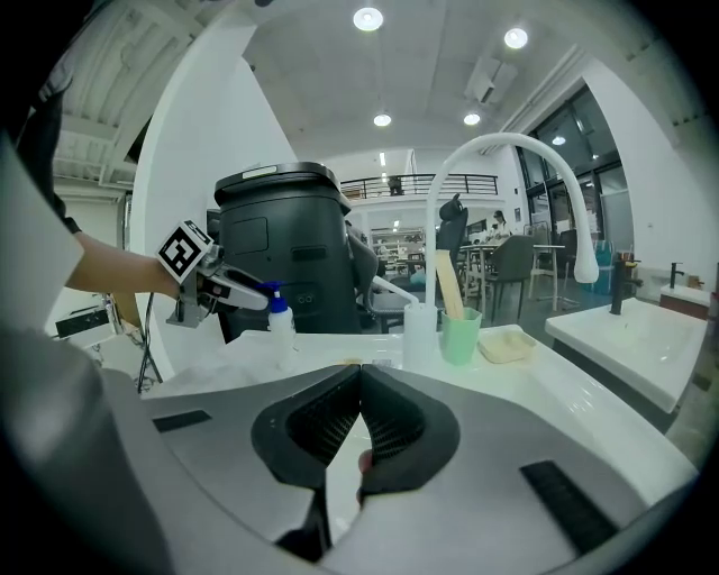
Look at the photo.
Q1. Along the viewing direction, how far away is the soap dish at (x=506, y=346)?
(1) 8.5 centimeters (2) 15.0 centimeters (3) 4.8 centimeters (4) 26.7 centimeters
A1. (4)

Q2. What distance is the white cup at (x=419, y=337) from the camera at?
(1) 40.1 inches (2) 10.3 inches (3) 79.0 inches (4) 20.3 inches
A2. (2)

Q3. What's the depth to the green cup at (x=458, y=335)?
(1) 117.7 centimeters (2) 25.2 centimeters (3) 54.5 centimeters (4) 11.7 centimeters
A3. (2)

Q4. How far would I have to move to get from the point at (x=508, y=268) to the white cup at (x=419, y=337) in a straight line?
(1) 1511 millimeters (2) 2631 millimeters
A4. (1)

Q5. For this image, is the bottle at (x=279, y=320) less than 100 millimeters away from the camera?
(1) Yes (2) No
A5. (2)

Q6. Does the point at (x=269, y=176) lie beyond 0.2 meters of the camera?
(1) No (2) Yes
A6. (2)

